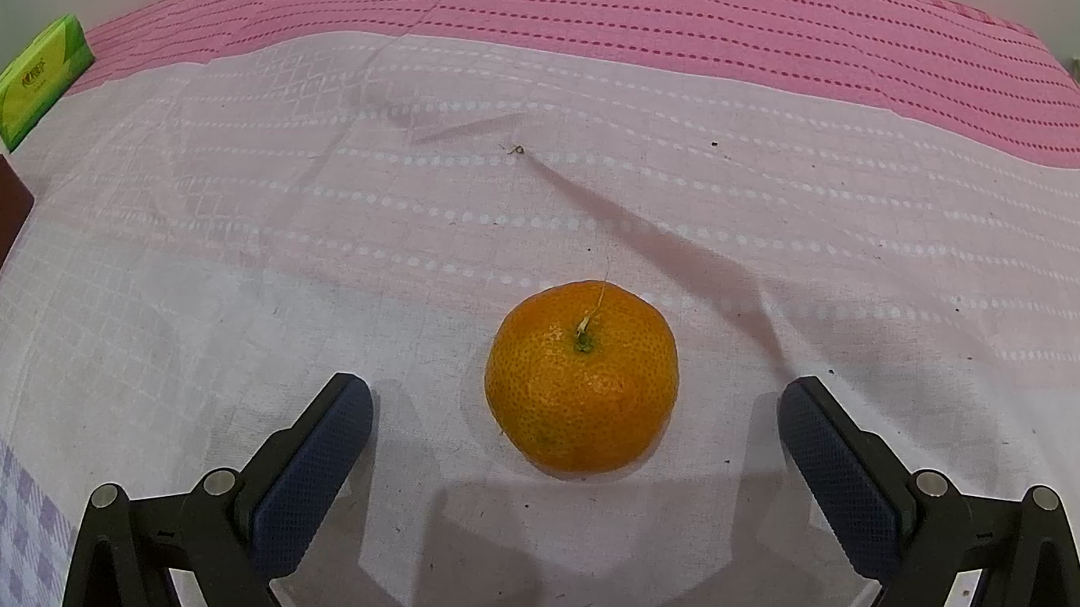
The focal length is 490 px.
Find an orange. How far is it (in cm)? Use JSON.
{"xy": [583, 377], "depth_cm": 9.0}
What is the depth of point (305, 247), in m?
0.135
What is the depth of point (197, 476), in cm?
9.1
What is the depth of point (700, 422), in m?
0.106
